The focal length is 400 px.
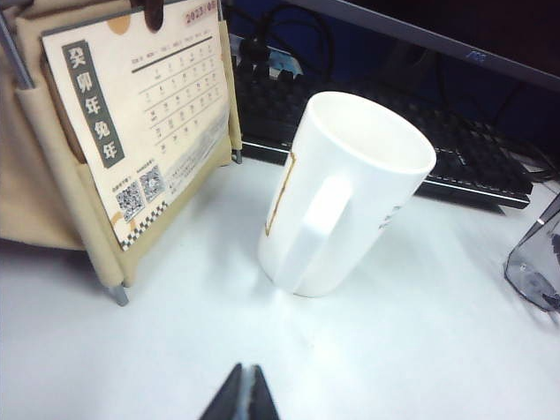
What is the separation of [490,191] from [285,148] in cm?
24.5

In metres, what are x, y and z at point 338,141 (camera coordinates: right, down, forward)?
(0.029, -0.034, 0.197)

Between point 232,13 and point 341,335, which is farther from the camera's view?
point 232,13

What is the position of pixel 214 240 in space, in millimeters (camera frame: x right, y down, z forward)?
(-49, 23, 297)

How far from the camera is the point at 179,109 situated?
0.267 m

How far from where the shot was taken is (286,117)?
399 millimetres

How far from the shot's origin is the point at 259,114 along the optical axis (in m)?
0.389

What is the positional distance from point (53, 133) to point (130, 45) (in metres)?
0.070

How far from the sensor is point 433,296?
1.086ft

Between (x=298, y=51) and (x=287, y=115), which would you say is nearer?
(x=287, y=115)

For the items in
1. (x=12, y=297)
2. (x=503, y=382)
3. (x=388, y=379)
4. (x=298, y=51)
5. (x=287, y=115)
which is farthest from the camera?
(x=298, y=51)

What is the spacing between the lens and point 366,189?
0.674 ft

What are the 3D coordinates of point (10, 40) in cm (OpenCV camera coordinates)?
(-10.3, -6.5, 15.5)

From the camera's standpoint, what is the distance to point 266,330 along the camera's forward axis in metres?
0.254

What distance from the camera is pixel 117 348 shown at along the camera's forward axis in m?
0.216

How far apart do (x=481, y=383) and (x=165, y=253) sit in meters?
0.237

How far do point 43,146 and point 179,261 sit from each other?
0.393 ft

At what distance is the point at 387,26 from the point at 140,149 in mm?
287

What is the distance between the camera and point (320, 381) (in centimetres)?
24.0

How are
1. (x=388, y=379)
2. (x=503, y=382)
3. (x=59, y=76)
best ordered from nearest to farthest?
(x=59, y=76) < (x=388, y=379) < (x=503, y=382)

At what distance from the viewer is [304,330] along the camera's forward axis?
0.864 ft

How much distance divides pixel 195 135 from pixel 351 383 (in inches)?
7.68

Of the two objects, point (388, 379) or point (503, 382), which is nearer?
point (388, 379)
